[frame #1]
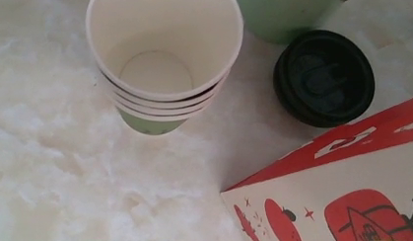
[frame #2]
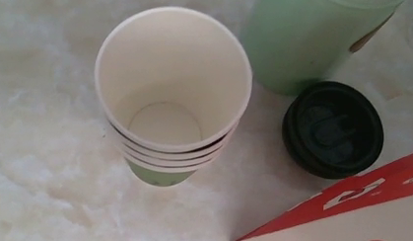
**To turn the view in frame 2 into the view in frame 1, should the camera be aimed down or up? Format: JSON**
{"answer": "down"}

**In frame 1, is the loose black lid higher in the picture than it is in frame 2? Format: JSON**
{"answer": "yes"}

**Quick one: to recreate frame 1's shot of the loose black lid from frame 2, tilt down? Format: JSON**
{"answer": "yes"}

